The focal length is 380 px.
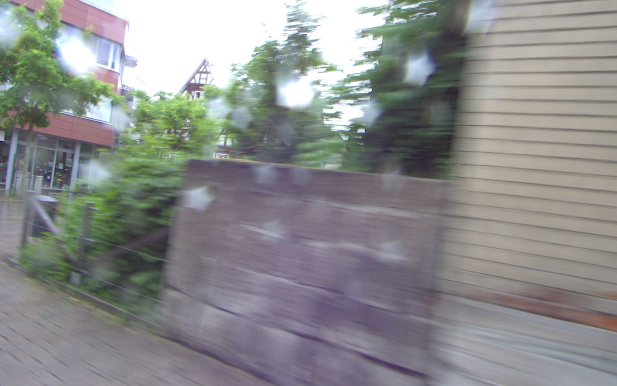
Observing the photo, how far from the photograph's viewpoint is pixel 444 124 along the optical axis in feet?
10.1

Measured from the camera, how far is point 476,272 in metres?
2.34

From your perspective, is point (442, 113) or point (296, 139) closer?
point (442, 113)

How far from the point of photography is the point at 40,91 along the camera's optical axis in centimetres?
1389

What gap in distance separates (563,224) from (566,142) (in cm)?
43

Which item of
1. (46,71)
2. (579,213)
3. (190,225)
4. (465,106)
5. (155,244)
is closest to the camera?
(579,213)

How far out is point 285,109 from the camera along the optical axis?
5.83 m

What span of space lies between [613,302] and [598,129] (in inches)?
34.7

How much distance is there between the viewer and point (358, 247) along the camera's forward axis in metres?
2.70

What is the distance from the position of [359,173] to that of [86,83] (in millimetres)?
14638

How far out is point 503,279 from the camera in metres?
2.31

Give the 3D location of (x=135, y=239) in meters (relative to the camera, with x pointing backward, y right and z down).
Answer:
(-4.75, -2.20, 0.56)

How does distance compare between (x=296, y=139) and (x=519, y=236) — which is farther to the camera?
(x=296, y=139)

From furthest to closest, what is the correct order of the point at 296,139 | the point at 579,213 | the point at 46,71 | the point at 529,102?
the point at 46,71, the point at 296,139, the point at 529,102, the point at 579,213

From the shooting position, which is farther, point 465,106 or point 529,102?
point 465,106

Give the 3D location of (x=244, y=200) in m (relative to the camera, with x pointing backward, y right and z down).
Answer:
(-3.20, -0.54, 0.07)

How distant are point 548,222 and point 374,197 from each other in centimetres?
101

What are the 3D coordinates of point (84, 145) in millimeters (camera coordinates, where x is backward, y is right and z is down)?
(-24135, -14568, -2979)

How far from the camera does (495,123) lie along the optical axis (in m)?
2.38

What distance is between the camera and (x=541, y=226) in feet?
7.36

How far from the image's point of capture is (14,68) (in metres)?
13.9

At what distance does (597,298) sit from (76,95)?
1670 centimetres

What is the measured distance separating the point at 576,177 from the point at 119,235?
172 inches
